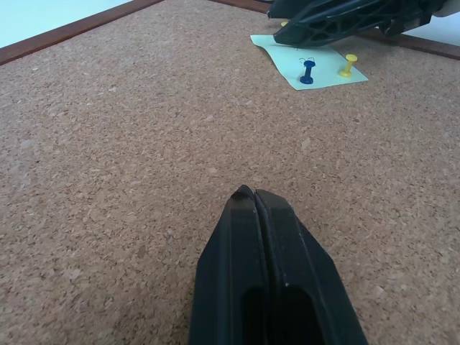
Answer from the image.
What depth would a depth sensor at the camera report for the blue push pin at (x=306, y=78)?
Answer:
Around 169mm
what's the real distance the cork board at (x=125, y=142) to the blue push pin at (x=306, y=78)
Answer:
Around 111mm
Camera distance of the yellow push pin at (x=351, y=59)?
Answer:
Around 171mm
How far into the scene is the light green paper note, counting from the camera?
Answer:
Around 185mm
